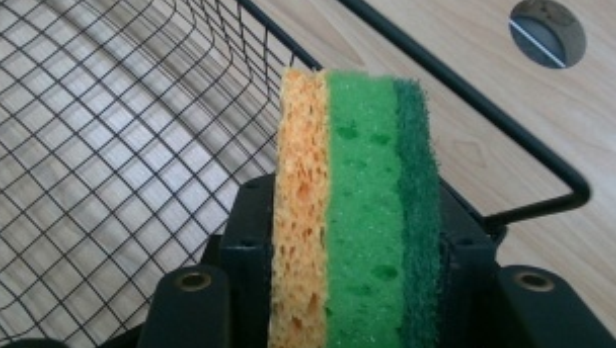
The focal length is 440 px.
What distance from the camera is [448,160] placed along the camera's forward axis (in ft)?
0.75

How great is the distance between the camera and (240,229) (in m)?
0.08

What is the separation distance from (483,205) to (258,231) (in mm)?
175

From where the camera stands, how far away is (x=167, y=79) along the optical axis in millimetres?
215

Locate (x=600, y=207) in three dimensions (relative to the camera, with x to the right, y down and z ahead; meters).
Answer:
(0.155, 0.018, 0.235)

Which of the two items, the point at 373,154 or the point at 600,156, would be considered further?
the point at 600,156

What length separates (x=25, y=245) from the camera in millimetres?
182

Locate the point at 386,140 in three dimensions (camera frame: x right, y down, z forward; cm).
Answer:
(1.3, -0.6, 7.4)

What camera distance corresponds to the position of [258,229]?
0.08 metres

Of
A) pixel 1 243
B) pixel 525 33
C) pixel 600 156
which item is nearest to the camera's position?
pixel 1 243

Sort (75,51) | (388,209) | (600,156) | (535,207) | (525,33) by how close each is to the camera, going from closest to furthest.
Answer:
1. (388,209)
2. (535,207)
3. (75,51)
4. (600,156)
5. (525,33)

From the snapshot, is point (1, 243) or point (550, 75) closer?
point (1, 243)

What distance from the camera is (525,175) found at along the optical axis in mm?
233

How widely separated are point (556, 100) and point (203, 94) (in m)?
0.20

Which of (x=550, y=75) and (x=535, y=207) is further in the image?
(x=550, y=75)

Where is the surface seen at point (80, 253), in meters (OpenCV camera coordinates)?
(-0.097, 0.034, 0.184)

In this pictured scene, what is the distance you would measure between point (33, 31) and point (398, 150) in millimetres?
213

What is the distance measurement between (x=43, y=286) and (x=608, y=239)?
0.888 feet

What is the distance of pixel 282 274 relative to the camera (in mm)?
68

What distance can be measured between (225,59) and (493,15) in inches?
6.34

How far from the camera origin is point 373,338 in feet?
0.21

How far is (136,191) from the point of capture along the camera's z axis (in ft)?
0.64

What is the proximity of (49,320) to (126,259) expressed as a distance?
37 millimetres
